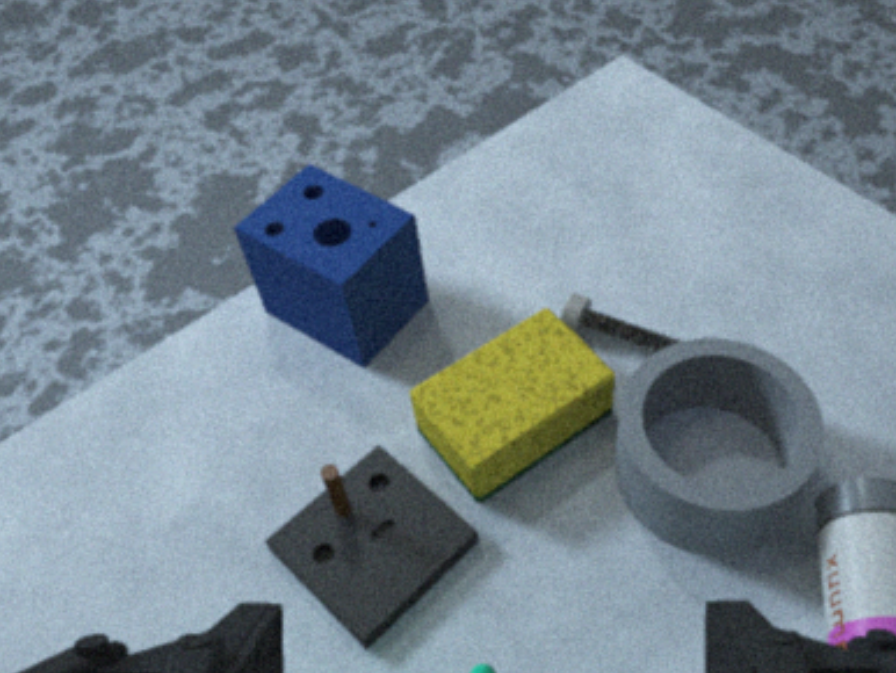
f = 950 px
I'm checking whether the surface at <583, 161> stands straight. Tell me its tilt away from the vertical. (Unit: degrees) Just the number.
90
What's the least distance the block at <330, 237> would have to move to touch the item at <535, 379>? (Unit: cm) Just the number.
5.1
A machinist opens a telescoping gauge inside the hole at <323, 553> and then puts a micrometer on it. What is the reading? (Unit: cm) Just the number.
1.1
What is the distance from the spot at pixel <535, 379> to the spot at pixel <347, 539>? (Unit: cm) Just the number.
12.1
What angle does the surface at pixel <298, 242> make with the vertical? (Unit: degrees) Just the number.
89
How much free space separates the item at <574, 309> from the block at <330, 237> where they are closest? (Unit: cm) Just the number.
8.2
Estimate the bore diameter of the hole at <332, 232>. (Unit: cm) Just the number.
2.1
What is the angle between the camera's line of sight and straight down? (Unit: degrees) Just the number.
38
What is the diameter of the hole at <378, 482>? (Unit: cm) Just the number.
1.1
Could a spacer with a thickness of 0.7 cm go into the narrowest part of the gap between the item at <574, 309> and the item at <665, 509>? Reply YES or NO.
YES.
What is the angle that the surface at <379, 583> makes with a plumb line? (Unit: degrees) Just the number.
90
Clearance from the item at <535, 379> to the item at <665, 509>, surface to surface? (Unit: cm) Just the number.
1.1
